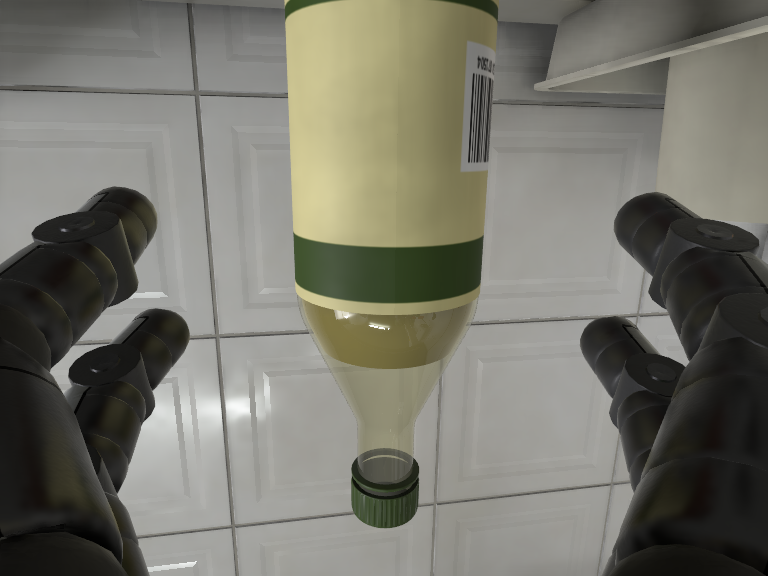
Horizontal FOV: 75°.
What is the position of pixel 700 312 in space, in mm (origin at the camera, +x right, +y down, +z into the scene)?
(53, 4, 83)

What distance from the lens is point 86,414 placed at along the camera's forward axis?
105mm

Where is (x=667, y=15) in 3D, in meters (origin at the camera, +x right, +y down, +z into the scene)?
(0.180, -0.173, 0.315)

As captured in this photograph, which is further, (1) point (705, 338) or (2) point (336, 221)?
(2) point (336, 221)

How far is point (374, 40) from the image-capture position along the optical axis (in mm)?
150

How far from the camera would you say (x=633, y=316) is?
1.978ft

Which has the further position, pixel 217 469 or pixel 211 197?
pixel 217 469

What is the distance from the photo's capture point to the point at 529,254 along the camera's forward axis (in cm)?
55.6

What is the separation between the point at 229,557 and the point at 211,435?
0.17 m

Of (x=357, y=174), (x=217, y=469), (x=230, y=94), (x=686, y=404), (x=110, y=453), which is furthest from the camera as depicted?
(x=217, y=469)

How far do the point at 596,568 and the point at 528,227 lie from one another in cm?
50.8

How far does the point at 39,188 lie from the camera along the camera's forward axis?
1.491ft

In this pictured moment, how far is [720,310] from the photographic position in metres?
0.07

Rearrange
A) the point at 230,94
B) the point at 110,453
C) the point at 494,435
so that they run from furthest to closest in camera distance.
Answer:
the point at 494,435 > the point at 230,94 > the point at 110,453

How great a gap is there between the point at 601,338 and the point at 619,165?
18.91 inches

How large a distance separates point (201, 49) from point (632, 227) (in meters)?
0.45

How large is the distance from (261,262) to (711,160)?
1.326 ft

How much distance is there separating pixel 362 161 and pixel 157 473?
52.0 centimetres

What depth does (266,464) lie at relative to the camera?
1.871 ft

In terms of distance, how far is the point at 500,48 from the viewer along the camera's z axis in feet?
1.61

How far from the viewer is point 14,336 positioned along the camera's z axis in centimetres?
7.4

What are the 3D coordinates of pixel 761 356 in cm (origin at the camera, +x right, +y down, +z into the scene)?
(5.0, 0.9, 6.6)

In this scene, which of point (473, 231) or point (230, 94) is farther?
point (230, 94)
